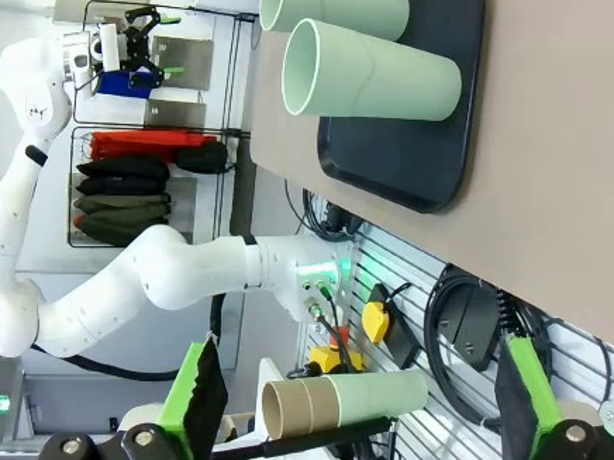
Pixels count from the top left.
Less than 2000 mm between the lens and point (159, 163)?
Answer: Nope.
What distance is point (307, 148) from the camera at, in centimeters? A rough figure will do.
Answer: 83 cm.
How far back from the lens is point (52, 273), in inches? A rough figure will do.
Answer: 164 in.
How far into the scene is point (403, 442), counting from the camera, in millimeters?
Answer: 829 mm.
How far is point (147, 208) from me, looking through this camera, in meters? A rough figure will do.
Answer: 4.06 m.
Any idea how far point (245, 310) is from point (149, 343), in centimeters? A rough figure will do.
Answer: 98 cm.
